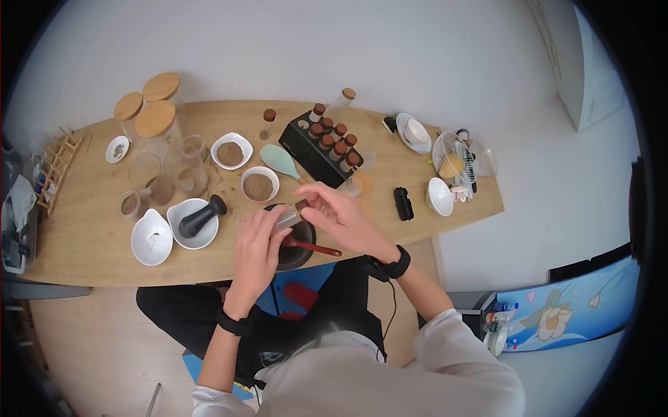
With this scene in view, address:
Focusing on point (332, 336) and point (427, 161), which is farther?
point (427, 161)

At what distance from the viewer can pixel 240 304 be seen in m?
0.29

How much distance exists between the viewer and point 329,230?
1.017 feet

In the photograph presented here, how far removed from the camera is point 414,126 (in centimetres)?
72.5

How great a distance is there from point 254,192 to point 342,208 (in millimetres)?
249

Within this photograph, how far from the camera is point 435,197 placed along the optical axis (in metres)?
0.68

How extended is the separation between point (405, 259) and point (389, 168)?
446 mm

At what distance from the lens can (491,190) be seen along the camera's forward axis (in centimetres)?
87.2

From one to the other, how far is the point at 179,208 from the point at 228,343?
0.30 meters

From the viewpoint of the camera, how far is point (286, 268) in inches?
16.44

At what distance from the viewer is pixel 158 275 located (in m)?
0.36

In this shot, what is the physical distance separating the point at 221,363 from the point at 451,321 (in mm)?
401

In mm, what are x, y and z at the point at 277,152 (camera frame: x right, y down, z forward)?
(-108, -154, 545)

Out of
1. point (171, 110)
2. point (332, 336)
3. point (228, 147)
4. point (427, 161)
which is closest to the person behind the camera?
point (171, 110)

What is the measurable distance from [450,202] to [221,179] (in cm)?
75.7

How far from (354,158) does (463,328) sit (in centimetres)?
42.9

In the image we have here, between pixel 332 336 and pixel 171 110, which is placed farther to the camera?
pixel 332 336

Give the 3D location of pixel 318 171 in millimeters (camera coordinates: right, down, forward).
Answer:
(-1, -104, 556)

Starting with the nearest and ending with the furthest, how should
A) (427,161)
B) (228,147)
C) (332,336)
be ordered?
(332,336) → (228,147) → (427,161)

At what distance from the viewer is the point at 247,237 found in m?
0.32

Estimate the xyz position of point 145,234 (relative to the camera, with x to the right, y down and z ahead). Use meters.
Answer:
(-0.391, 0.054, 0.363)

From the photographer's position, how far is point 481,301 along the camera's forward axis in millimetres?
899

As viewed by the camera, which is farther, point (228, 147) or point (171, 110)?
point (228, 147)
